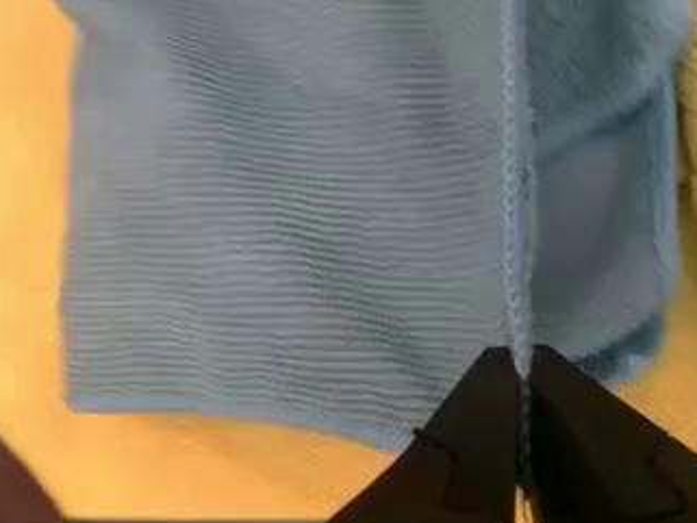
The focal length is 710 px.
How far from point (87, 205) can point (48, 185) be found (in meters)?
0.040

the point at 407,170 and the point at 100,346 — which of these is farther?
the point at 100,346

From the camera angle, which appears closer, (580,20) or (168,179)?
(580,20)

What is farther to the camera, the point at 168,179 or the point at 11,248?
the point at 11,248

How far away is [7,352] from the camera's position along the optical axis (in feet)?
0.673

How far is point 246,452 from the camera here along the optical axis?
18.0 centimetres

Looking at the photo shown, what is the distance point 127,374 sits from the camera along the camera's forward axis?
6.48 inches

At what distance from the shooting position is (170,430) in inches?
7.38

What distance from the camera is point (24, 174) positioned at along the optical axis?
0.671 ft

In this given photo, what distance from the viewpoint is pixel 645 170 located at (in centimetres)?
12.5

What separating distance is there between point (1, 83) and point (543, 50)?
0.154 meters

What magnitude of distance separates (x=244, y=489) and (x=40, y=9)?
0.140m

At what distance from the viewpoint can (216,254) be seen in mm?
154

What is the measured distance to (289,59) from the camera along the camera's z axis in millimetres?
151

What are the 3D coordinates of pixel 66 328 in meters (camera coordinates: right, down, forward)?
(-0.064, 0.015, 0.171)

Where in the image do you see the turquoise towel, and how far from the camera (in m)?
[337, 144], 0.145 m

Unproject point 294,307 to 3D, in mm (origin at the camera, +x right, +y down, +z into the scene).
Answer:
(-11, 9, 147)

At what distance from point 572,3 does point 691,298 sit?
0.062m
